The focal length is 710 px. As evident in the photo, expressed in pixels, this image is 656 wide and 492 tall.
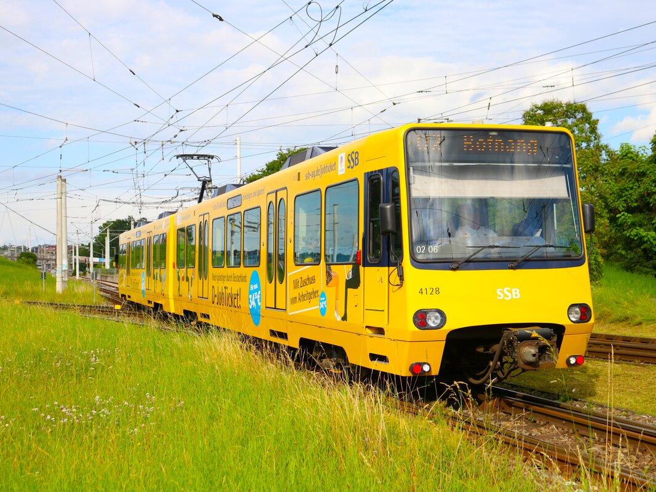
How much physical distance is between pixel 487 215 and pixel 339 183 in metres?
2.13

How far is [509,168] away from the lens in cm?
779

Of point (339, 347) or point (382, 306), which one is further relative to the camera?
point (339, 347)

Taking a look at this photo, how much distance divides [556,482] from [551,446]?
4.69ft

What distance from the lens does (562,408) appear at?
8.03m

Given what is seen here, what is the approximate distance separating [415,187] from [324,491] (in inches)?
151

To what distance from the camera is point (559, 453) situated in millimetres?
5851

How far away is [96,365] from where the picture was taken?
31.2ft

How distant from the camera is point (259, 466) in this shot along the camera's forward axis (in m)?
4.96

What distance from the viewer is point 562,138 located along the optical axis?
8.12m

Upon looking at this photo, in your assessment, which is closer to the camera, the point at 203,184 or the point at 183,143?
the point at 203,184

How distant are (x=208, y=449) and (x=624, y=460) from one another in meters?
3.48

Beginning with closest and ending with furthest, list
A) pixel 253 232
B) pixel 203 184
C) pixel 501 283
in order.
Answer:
pixel 501 283 → pixel 253 232 → pixel 203 184

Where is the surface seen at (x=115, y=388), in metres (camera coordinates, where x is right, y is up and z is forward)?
(-2.37, -1.60, 7.97)

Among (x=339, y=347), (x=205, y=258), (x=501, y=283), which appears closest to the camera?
(x=501, y=283)

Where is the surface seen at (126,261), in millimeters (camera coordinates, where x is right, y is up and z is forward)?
(-7742, -604, 27401)

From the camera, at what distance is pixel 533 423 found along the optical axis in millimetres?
7456

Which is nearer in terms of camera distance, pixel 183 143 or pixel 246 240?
pixel 246 240

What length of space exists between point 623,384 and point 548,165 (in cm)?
399

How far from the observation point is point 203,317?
16.0 m

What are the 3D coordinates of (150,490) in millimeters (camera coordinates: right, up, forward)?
(-1114, -1532, 4457)

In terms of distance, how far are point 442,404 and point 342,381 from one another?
4.46 ft

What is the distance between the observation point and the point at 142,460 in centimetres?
511
